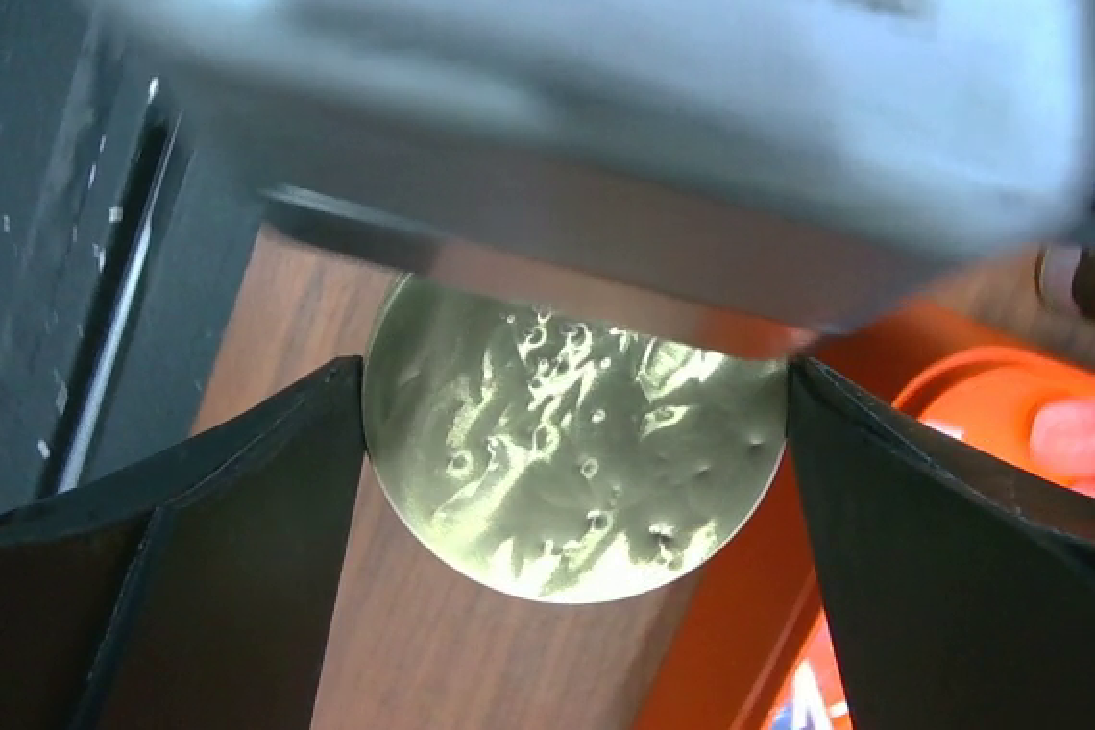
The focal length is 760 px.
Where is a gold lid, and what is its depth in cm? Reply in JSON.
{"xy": [565, 460], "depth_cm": 14.3}
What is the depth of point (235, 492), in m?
0.089
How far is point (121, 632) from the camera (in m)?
0.067
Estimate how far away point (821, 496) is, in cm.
12.3
